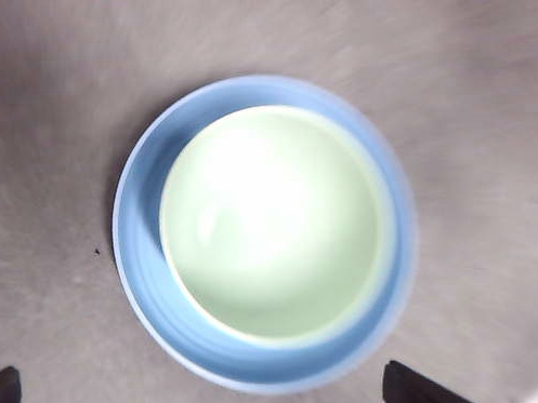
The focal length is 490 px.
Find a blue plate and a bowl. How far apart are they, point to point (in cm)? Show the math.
Blue plate: pixel (237, 364), depth ≈ 31.2 cm
Bowl: pixel (274, 356), depth ≈ 32.0 cm
Offset across the image ≈ 2.5 cm
Depth offset = 32.0 - 31.2 = 0.8 cm
Total distance = sqrt(offset across the image^2 + depth offset^2) = sqrt(2.5^2 + 0.8^2) = 2.6 cm
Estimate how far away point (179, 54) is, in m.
0.336
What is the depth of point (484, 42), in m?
0.396
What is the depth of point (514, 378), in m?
0.375
